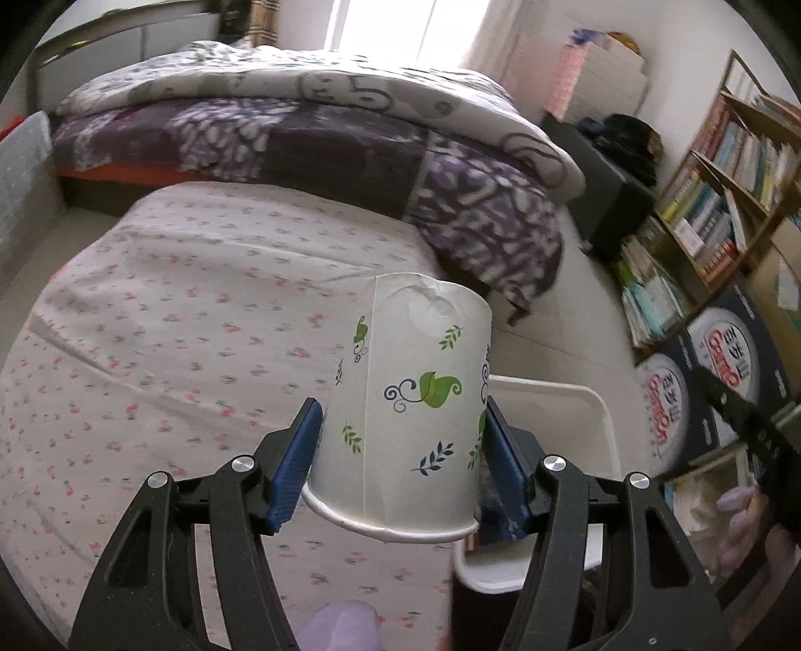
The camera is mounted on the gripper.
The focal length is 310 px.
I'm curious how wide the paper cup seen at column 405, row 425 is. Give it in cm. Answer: The paper cup seen at column 405, row 425: about 5.3 cm.
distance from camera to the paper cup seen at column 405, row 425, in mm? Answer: About 88 mm.
